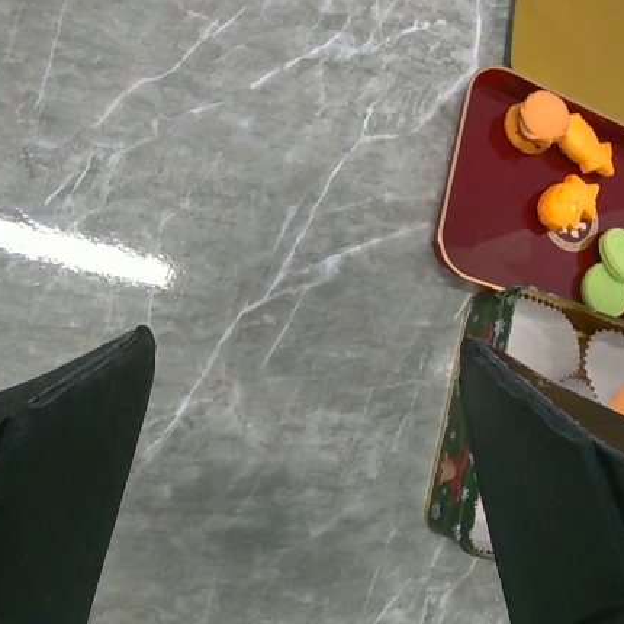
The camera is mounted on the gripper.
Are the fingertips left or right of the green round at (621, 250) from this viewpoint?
Left
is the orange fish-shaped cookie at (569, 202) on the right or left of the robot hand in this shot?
Right
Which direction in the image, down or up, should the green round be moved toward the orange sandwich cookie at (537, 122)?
Up
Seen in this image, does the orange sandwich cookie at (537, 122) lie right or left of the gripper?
Right
